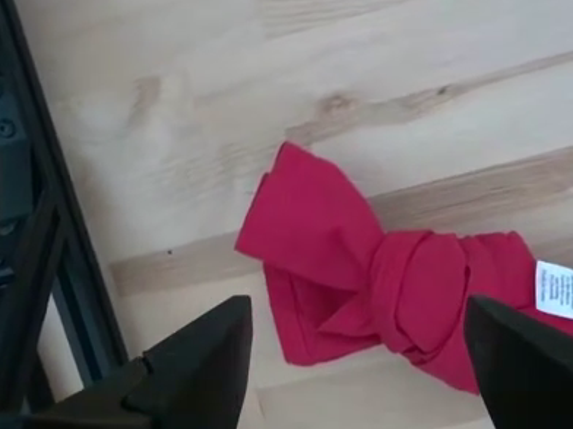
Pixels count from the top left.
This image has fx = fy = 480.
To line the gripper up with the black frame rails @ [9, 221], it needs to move 16 cm to the left.
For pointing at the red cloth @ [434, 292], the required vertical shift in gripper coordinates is down.
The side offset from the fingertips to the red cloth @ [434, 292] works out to 4 cm to the right.
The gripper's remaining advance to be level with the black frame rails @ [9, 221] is 12 cm.
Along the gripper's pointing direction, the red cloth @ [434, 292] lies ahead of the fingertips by 10 cm.
